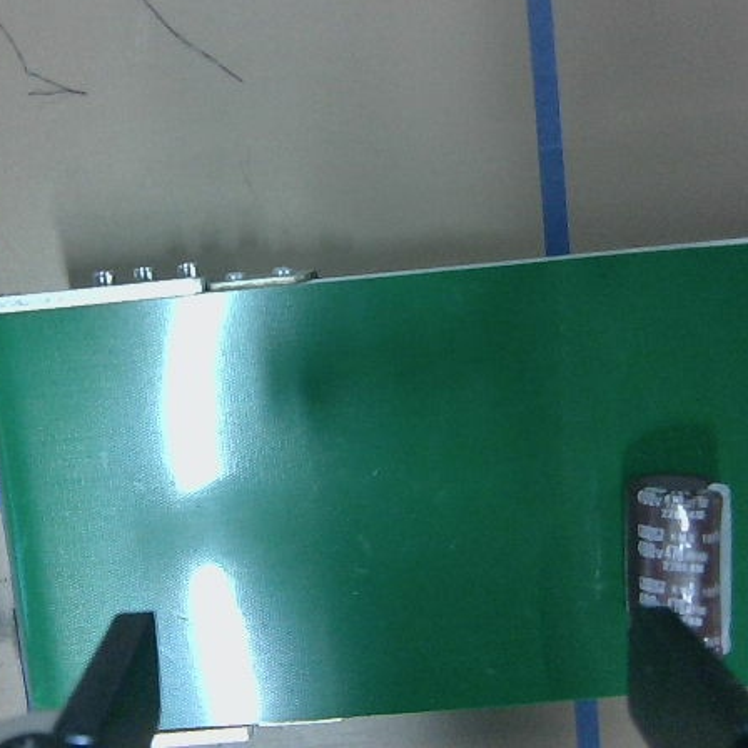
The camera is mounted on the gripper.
Is the green conveyor belt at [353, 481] inside 0.04 m of the manipulator's finger tips? Yes or no? Answer: No
